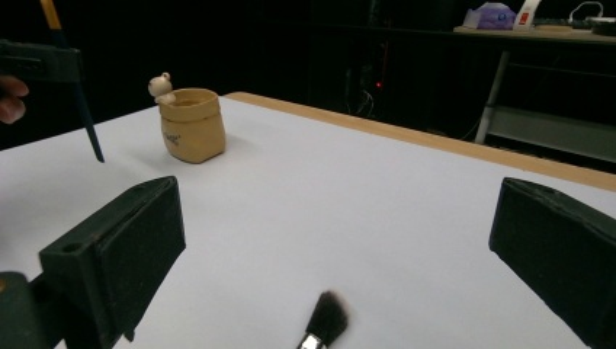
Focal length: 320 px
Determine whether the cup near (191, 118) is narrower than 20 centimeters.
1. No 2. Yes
2
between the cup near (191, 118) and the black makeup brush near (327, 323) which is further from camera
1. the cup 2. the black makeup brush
1
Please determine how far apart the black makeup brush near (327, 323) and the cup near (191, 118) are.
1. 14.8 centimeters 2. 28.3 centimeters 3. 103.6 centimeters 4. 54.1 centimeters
2
